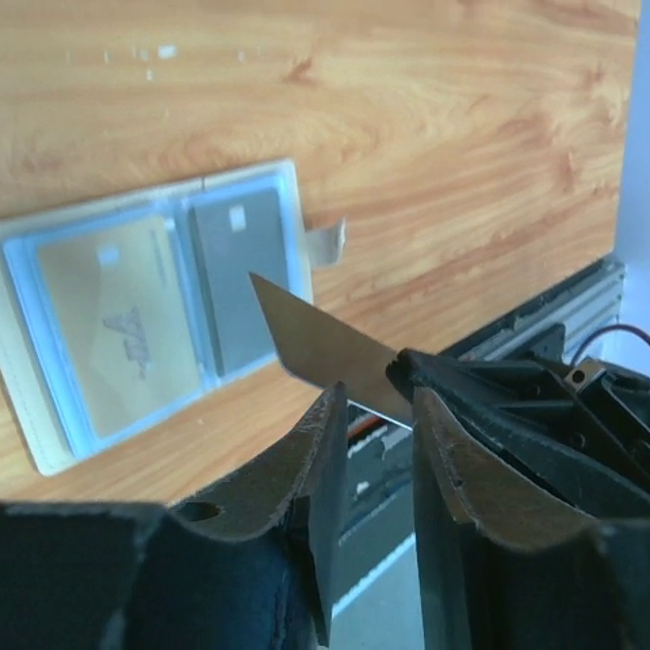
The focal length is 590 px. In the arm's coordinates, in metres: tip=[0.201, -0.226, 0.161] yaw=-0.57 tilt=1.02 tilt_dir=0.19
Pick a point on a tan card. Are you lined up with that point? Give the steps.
Tan card: pixel (109, 267)
Spot straight below the gripper: (108, 308)
Error right in the picture: about 0.002 m
Error up in the picture: about 0.017 m
Picture right, in the arm's axes = (cos(yaw), sin(yaw)) = (cos(-0.57), sin(-0.57)) = (0.842, -0.540)
Picture up, in the arm's axes = (-sin(yaw), cos(yaw)) = (0.540, 0.842)
Move = error right * picture right + error up * picture up = 0.002 * (0.842, -0.540) + 0.017 * (0.540, 0.842) = (0.011, 0.013) m
New position = tip + move = (0.201, -0.226) + (0.011, 0.013) = (0.212, -0.213) m
Distance to move = sqrt(0.011^2 + 0.013^2) = 0.017 m
Lined up (within 0.02 m)? 0.017 < 0.02, so yes
